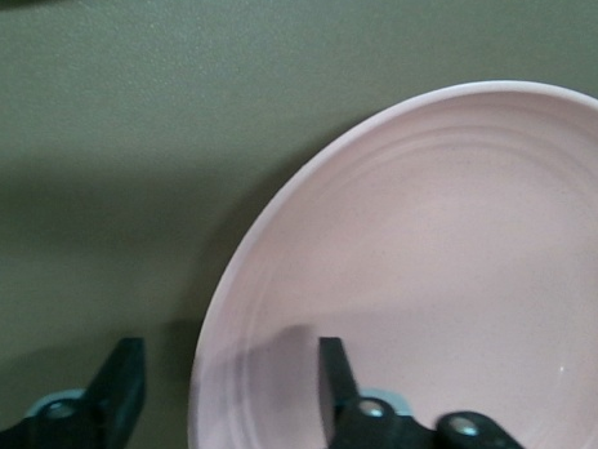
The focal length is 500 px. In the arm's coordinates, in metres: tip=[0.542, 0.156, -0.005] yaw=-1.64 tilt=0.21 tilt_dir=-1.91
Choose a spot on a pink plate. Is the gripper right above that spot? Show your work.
Pink plate: at (464, 257)
Going straight down, the gripper lands at: (230, 362)
Gap right in the image ≈ 0.086 m
Gap up in the image ≈ 0.027 m
Image right, in the arm's axes = (cos(yaw), sin(yaw)) = (cos(-1.64), sin(-1.64)) = (-0.069, -0.998)
Image up, in the arm's axes = (-sin(yaw), cos(yaw)) = (0.998, -0.069)
Move = gap right × image right + gap up × image up = 0.086 × (-0.069, -0.998) + 0.027 × (0.998, -0.069) = (0.021, -0.088) m
Target = tip + move = (0.542, 0.156) + (0.021, -0.088) = (0.563, 0.068) m
Distance to move = √(0.021² + (-0.088)²) = 0.090 m
Lined up (within 0.02 m)? 0.090 ≥ 0.02, so no
